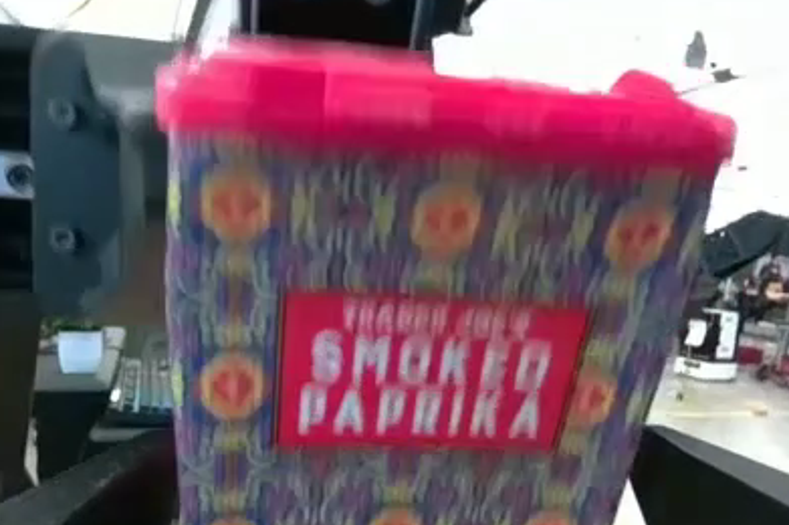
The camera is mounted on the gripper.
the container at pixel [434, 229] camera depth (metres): 0.071
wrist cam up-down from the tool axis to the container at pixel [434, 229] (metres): 0.042 up
